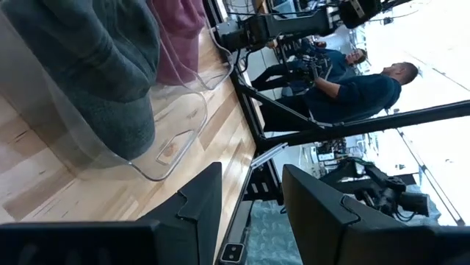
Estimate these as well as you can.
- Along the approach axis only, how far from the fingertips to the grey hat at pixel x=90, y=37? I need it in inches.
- 4.0 in.
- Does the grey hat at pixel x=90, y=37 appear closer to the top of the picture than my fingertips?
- Yes.
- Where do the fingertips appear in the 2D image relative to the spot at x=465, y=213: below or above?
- Above.
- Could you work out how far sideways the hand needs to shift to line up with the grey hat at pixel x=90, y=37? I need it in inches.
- Left 4.9 in.
